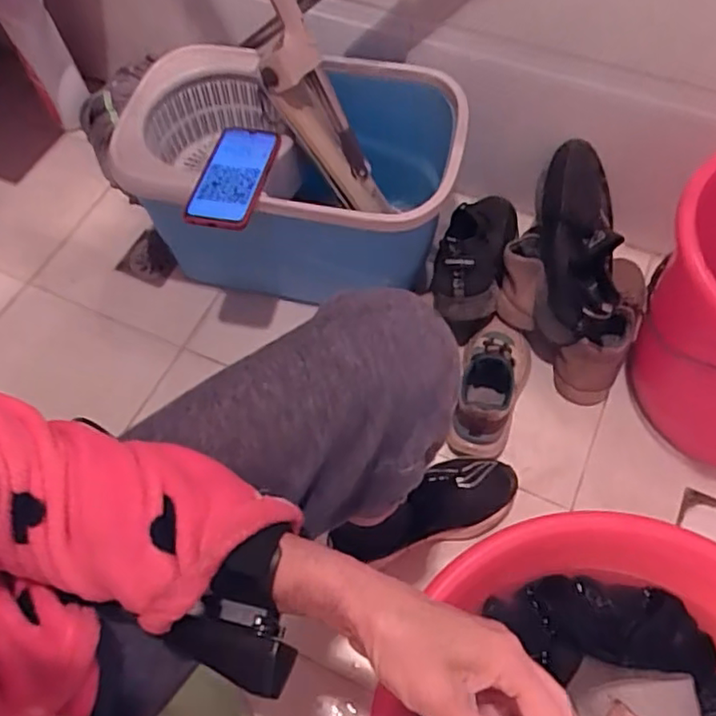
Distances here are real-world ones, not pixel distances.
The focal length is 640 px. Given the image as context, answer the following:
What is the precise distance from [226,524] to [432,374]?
154 millimetres

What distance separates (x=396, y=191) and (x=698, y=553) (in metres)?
0.696

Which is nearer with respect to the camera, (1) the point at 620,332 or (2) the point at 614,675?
(2) the point at 614,675

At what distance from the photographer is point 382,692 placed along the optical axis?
58.1cm

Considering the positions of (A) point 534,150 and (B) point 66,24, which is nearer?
(A) point 534,150

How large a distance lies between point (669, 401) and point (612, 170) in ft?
1.226

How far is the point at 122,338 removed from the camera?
3.446 ft

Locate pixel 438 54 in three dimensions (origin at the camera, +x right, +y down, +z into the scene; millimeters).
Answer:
(119, -448, 946)

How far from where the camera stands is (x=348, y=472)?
0.420m

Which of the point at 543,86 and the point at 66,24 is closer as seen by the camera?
the point at 543,86

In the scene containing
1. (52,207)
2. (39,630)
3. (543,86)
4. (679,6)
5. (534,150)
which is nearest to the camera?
(39,630)

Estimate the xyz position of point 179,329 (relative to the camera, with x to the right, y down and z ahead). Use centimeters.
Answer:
(-28.5, -4.5, 102.4)

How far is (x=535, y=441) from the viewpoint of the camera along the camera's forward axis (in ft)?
2.974

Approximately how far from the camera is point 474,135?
1.059 metres

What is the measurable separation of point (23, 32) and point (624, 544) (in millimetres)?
1206

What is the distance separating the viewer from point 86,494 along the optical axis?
35.6 centimetres

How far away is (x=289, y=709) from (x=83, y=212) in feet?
2.890

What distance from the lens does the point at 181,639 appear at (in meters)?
0.370

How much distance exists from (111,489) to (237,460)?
8.0cm

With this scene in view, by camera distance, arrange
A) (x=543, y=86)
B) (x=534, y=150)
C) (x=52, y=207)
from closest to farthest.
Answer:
(x=543, y=86)
(x=534, y=150)
(x=52, y=207)

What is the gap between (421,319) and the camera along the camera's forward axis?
42.0 centimetres

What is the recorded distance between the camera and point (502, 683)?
32.7cm

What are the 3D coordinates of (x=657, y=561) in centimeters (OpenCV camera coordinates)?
(33.1, 22.4, 70.8)
